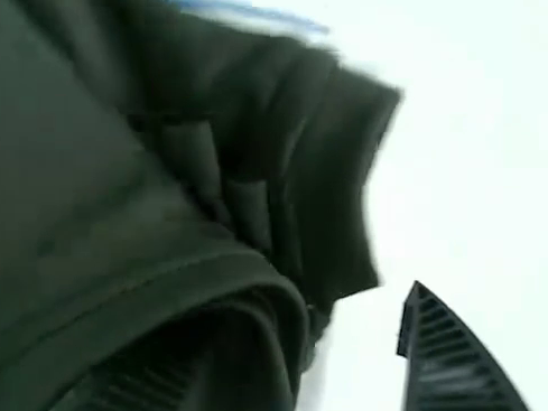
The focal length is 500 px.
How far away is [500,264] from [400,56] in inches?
4.73

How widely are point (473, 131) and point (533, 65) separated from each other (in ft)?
0.207

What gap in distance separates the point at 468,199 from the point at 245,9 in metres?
0.146

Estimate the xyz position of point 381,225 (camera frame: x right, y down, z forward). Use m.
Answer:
(0.052, 0.010, 0.243)

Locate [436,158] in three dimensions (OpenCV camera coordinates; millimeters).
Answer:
(83, -24, 259)

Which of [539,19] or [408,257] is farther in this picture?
[539,19]

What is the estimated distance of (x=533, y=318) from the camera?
266 mm

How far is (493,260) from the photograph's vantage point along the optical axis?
26.2 cm

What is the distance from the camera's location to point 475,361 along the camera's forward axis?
96 millimetres

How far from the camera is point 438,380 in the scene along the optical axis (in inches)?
3.59

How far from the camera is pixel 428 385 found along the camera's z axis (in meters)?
0.090

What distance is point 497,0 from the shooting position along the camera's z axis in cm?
28.9

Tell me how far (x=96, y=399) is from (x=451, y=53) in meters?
0.252

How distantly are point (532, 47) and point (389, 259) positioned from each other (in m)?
0.159

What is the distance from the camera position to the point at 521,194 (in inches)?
10.84

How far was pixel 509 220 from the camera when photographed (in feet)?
0.885

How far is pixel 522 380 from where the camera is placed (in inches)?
10.10

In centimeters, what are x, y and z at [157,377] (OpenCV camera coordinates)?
(-2.2, 3.2, 9.4)

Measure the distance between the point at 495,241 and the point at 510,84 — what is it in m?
0.090

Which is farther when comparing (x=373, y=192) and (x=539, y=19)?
(x=539, y=19)
